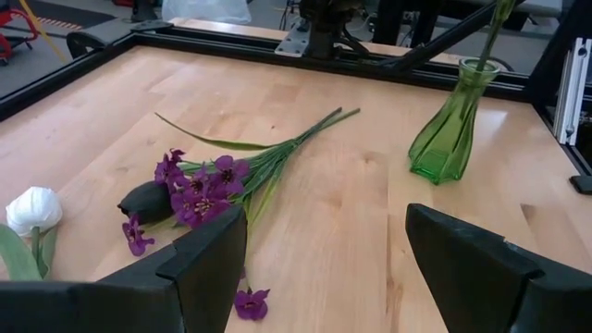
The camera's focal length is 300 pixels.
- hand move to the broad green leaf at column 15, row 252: 222 millimeters left; 79 millimeters down; 90 millimeters forward
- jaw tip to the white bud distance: 272 millimeters
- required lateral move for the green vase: Right
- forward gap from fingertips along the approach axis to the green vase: 200 millimeters
